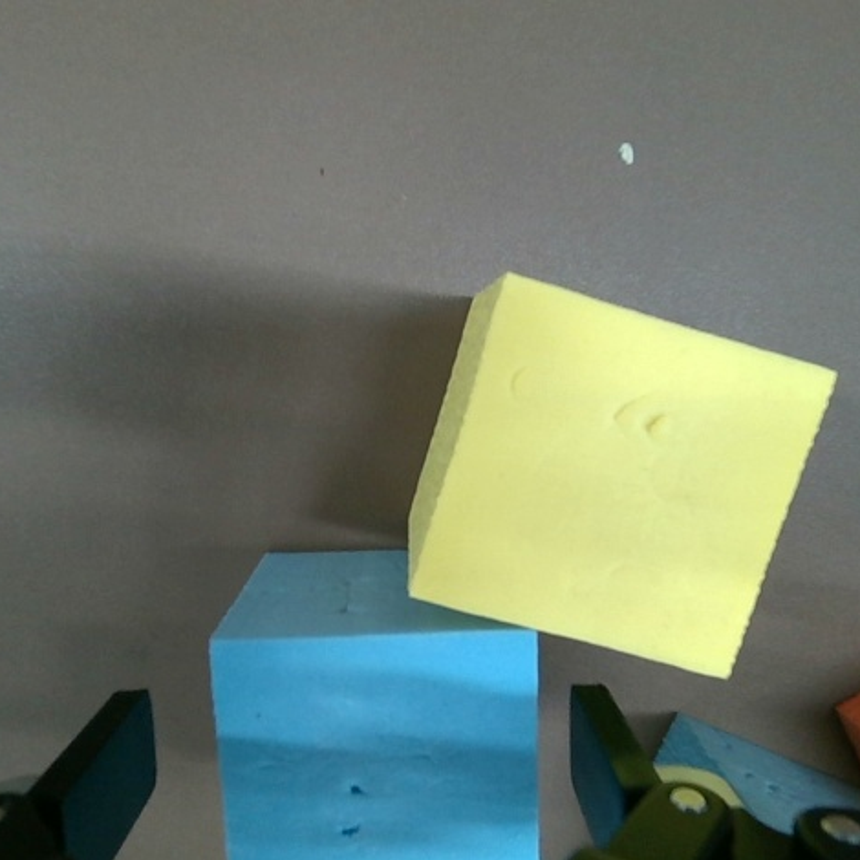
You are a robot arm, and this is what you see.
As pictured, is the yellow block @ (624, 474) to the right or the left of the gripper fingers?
right
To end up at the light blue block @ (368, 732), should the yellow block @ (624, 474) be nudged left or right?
left
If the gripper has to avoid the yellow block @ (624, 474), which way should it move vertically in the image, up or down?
down
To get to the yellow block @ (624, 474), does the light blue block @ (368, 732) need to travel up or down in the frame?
up
